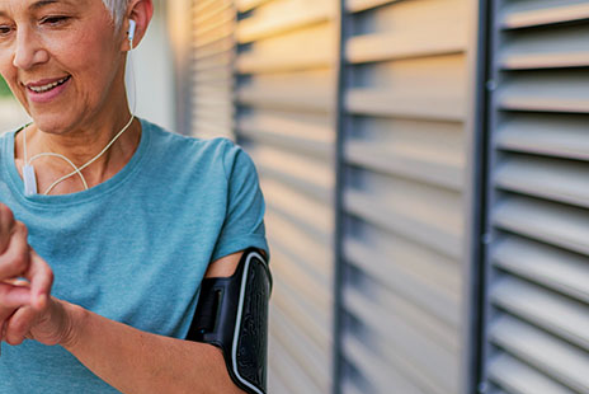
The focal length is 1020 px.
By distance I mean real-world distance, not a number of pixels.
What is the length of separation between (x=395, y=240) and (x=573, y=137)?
3.58ft

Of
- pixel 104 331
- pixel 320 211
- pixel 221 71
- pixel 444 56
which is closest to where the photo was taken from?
pixel 104 331

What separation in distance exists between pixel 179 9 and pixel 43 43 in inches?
268

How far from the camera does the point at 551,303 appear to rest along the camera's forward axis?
1914mm

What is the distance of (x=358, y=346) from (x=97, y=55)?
195 centimetres

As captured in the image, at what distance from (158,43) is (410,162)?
33.4ft

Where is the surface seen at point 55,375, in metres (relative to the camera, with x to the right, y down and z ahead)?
(-0.32, 0.24, 1.32)

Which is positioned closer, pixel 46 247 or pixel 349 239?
pixel 46 247

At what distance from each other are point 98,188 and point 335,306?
201 centimetres

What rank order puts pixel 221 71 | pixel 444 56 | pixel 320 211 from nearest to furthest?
pixel 444 56
pixel 320 211
pixel 221 71

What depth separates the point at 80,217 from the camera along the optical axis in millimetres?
1371

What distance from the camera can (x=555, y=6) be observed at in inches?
73.4

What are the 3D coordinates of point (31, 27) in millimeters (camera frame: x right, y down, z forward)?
(-343, -222, 1310)

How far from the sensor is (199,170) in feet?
4.76

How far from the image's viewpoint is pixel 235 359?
133 cm

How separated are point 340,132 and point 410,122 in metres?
0.52

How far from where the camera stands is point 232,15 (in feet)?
16.9

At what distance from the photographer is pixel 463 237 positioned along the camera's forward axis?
2.22m

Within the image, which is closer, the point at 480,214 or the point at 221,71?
the point at 480,214

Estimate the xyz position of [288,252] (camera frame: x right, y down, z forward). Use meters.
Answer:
(-0.03, 0.23, 4.26)

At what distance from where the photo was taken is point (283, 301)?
4.43 m

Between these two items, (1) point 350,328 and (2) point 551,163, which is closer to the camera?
(2) point 551,163

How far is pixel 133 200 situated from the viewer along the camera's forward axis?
1406 mm
